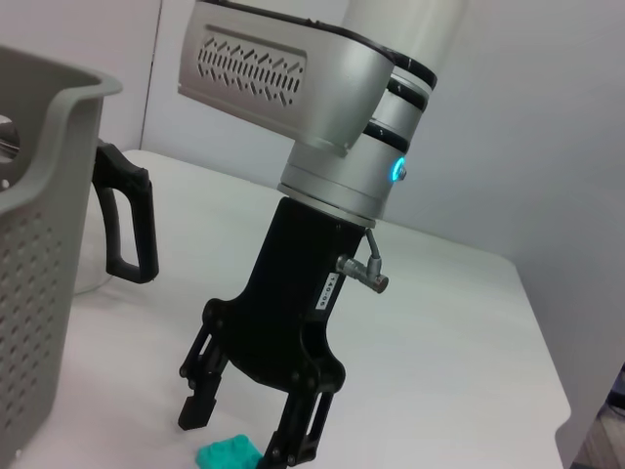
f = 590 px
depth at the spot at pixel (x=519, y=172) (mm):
842
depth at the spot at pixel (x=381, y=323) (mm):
567
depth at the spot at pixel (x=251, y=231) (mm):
720
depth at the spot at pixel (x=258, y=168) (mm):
918
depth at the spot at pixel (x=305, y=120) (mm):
255
